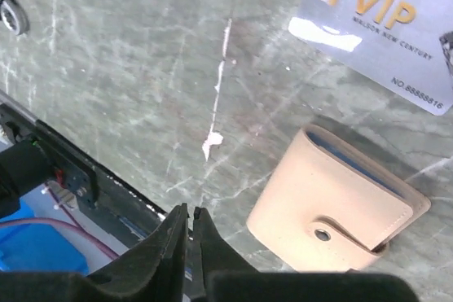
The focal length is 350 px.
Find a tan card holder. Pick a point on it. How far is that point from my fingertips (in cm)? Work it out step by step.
Where the fingertips would meet: pixel (189, 212), depth ≈ 14.9 cm
Tan card holder: pixel (335, 206), depth ≈ 20.6 cm
Forward = object depth − fingertip depth = 20.6 − 14.9 = 5.7 cm
Right of the fingertips ≈ 8.3 cm
Down from the fingertips ≈ 0.4 cm
Straight-line distance = √(forward² + right² + down²) = √(5.7² + 8.3² + 0.4²) = 10.1 cm
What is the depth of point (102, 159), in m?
0.404
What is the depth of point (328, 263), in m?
0.233
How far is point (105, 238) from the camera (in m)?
0.522
